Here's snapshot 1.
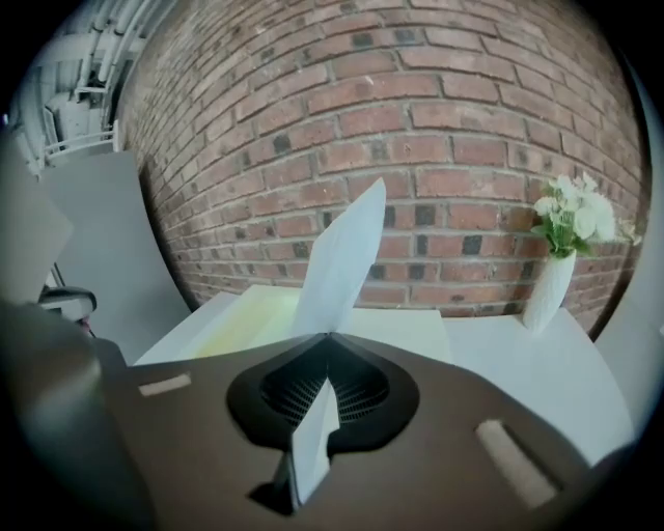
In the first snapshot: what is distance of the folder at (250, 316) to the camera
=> 14.0 in
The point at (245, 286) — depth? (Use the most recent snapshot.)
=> 20.0 in
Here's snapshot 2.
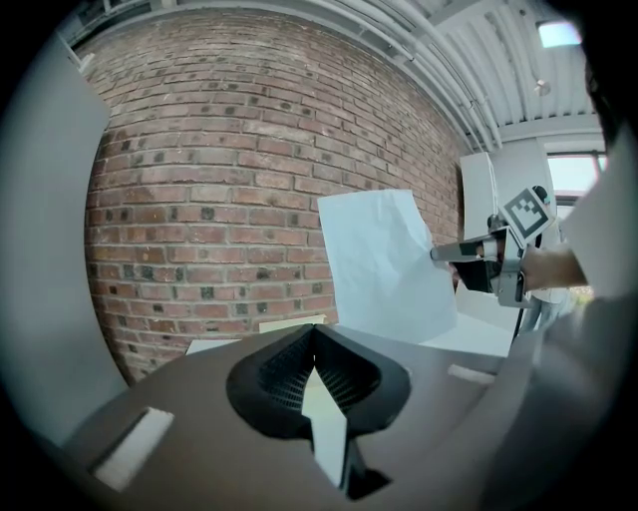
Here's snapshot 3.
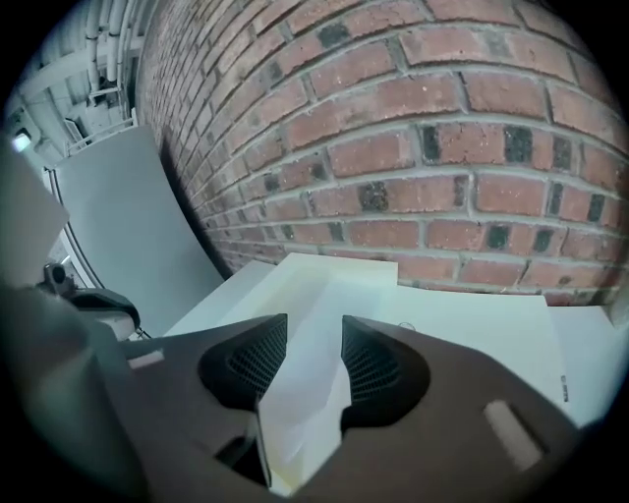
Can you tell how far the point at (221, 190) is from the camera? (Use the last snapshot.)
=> 15.3 in
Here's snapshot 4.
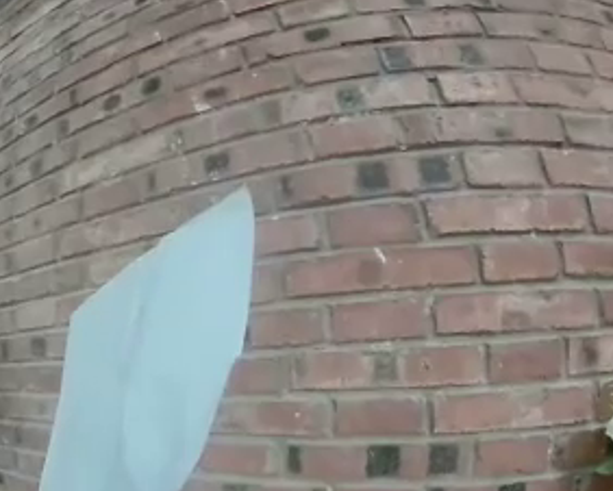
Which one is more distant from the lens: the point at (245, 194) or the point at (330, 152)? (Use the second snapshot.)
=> The point at (330, 152)
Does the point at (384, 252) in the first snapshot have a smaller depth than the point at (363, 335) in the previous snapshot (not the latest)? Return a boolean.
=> False
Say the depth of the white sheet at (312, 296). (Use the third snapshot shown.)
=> 9.9 in
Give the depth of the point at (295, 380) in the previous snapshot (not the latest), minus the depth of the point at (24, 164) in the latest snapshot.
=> -14.0 in
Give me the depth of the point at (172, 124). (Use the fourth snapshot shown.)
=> 19.6 in
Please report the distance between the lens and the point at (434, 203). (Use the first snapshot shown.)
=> 9.6 in
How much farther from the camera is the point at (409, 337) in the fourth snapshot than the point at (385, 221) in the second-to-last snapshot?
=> 8.2 in
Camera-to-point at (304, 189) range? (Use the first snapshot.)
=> 11.9 in
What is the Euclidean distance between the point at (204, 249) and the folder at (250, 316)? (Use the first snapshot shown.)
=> 14.2 in
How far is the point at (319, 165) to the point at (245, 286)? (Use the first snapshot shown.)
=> 18.0 in
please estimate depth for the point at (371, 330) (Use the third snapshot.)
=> 3.2 in
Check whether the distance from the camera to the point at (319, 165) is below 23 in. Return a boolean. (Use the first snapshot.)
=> True
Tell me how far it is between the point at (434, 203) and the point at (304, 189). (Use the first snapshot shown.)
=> 9.9 in
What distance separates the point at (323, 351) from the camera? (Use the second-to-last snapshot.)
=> 7.0 in
